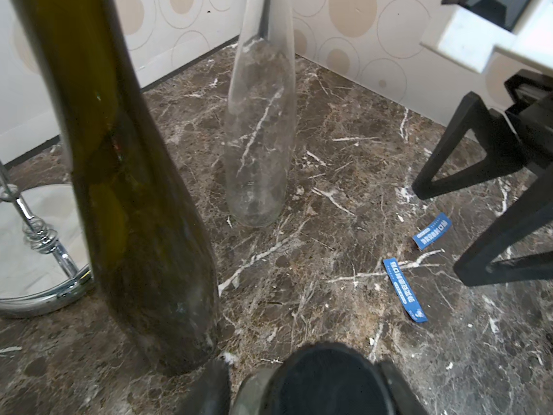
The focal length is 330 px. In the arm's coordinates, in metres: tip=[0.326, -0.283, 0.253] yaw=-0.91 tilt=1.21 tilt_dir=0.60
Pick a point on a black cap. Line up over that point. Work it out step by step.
Black cap: at (332, 411)
Going straight down, the gripper lands at: (299, 377)
Error right in the picture ≈ 0.002 m
Error up in the picture ≈ -0.013 m
Picture right, in the arm's axes = (cos(yaw), sin(yaw)) = (cos(-0.91), sin(-0.91)) = (0.614, -0.790)
Picture up, in the arm's axes = (-sin(yaw), cos(yaw)) = (0.790, 0.614)
Move = error right × picture right + error up × picture up = 0.002 × (0.614, -0.790) + (-0.013) × (0.790, 0.614) = (-0.009, -0.010) m
Target = tip + move = (0.326, -0.283) + (-0.009, -0.010) = (0.317, -0.293) m
Distance to move = √((-0.009)² + (-0.010)²) = 0.013 m
Lined up before the move (within 0.02 m)? 0.013 < 0.02, so yes
